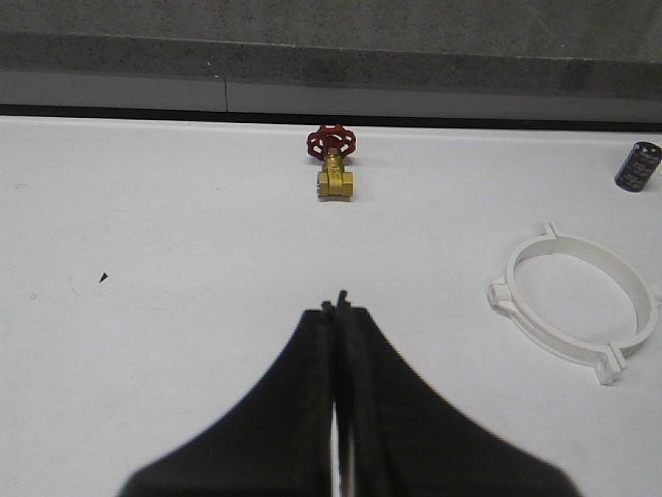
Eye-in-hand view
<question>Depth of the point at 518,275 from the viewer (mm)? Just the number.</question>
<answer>454</answer>
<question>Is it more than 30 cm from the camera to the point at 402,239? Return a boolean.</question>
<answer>true</answer>
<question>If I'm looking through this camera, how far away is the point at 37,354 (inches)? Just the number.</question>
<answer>14.4</answer>
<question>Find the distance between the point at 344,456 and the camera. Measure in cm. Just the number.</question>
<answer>9.9</answer>
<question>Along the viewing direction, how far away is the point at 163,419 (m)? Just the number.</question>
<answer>0.337</answer>
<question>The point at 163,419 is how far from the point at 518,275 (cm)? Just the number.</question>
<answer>31.2</answer>
